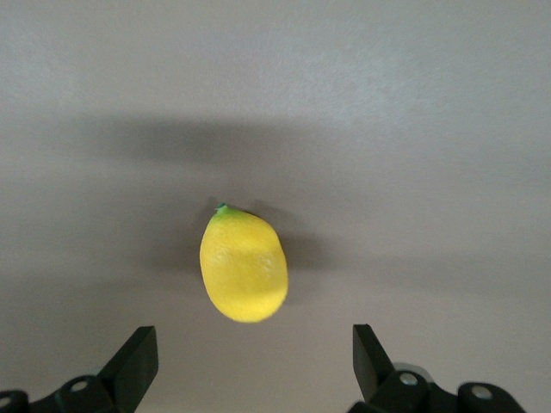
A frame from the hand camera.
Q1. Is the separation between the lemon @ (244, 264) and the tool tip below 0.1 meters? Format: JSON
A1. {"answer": true}

